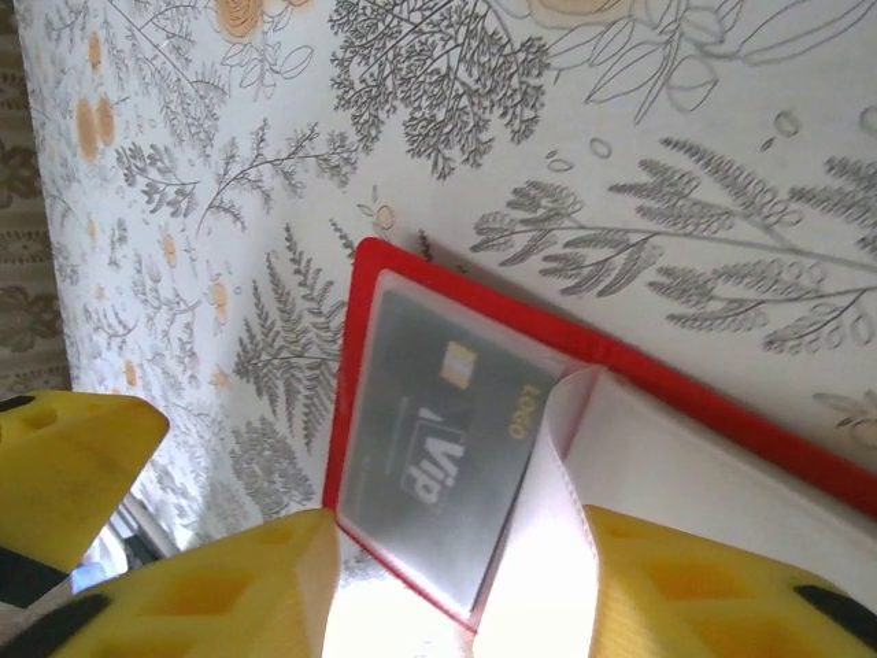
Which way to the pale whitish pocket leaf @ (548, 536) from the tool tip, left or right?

right

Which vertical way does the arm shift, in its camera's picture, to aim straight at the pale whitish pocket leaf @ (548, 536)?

down

